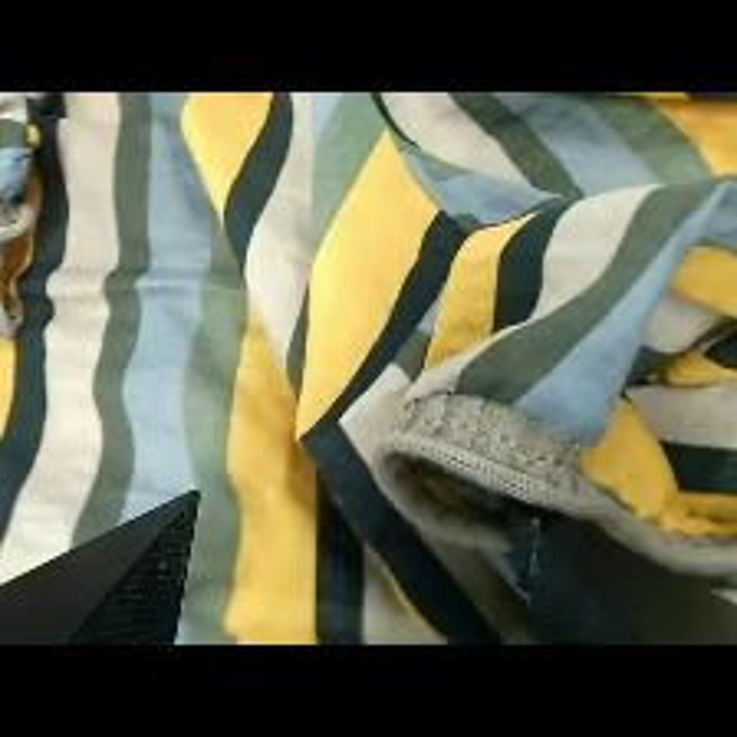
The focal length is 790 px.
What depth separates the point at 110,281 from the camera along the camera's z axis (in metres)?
0.284

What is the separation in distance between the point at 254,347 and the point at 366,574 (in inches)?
3.27

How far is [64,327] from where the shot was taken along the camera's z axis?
285 millimetres

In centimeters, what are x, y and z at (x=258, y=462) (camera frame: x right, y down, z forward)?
(-2.5, 2.4, 23.4)

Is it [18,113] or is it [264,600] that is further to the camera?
[18,113]

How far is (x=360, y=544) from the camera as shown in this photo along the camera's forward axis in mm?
218

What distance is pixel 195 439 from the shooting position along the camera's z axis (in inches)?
9.63

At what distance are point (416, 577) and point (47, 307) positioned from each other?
16.9cm

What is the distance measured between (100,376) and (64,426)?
21mm

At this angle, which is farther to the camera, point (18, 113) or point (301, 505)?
point (18, 113)

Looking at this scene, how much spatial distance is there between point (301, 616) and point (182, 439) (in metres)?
0.068

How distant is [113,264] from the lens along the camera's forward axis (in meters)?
0.286

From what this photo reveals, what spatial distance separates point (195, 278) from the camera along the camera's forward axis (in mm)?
277

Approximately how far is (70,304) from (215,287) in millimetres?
58

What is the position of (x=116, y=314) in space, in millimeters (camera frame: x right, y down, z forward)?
(-80, -24, 280)

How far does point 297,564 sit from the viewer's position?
0.723 feet

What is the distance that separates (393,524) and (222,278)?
116 millimetres

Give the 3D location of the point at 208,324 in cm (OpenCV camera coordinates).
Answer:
(-4.5, -2.0, 26.6)

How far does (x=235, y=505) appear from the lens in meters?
0.231

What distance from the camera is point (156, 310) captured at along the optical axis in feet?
0.917
